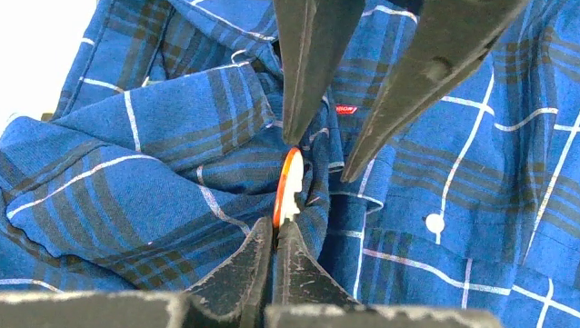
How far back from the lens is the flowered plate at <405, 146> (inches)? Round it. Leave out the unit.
can't see any flowered plate
